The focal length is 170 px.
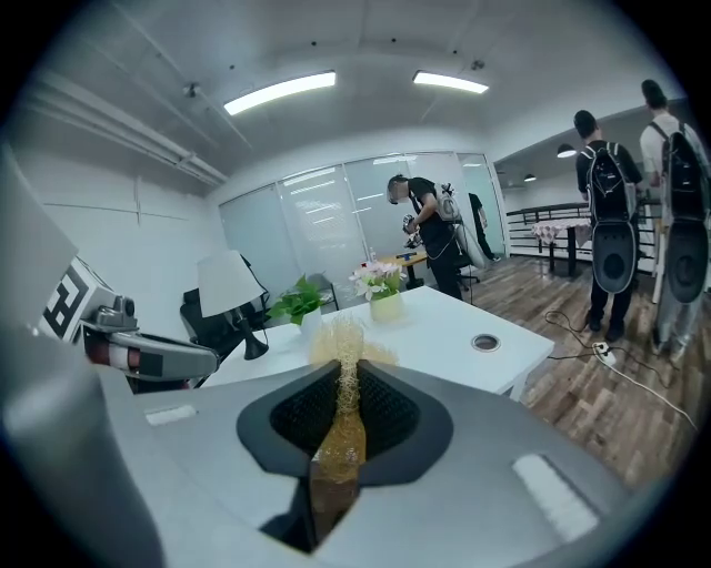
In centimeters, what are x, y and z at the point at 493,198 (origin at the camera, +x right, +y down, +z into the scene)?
(274.5, -160.7, 253.8)

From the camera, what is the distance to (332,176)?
2.277 m

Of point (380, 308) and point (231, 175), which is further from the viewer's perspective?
point (231, 175)

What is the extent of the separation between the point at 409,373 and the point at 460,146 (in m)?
3.826

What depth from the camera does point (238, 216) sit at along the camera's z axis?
2.261 meters

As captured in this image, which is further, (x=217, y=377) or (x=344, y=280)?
(x=344, y=280)

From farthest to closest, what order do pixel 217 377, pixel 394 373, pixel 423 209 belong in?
pixel 423 209 > pixel 217 377 > pixel 394 373

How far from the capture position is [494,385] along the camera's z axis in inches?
7.83

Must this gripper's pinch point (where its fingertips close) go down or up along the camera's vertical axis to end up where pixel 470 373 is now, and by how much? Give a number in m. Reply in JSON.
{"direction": "down", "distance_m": 0.118}

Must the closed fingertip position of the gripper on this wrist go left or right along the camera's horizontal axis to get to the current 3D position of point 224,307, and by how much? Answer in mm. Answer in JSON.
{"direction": "left", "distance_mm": 350}

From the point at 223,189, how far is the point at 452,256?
3322 millimetres

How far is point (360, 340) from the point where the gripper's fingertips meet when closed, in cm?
1.7

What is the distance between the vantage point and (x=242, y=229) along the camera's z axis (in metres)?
2.304

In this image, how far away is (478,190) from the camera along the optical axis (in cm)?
248.8

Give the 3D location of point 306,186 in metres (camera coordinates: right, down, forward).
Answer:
(-0.722, -1.391, 2.276)

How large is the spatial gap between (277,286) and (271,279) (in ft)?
0.492

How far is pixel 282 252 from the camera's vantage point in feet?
7.932

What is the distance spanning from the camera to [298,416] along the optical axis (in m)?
0.062

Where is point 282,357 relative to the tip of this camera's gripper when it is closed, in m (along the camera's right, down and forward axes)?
(-0.214, 0.189, 0.361)

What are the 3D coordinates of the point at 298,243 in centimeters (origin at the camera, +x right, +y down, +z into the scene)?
(-84.0, -54.2, 241.5)

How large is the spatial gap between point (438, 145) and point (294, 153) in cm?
238.9

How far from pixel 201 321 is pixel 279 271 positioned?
4.195 feet

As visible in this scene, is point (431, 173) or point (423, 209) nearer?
point (423, 209)

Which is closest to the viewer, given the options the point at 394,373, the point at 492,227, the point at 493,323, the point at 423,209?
the point at 394,373

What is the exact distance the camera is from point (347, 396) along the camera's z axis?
0.313 ft

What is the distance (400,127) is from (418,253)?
2216 mm

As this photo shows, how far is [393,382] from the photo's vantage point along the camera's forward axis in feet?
0.239
